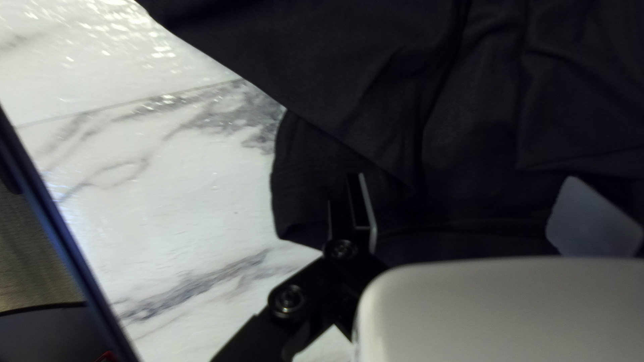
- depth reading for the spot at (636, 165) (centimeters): 19
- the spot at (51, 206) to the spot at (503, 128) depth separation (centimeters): 6
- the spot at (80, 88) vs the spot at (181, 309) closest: spot at (80, 88)
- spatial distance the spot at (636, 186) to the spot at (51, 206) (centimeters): 37
